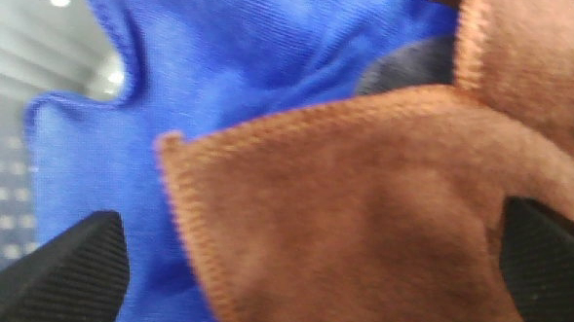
Is the blue cloth at 274,9 to the gripper's left or to its right?
left
The towel at 390,223 sideways from the fingers: how far?
right 0.8 inches
If the end effector travels 1.6 inches straight along where it's pointed, does it stop short of the blue cloth at 274,9? True or false?
true
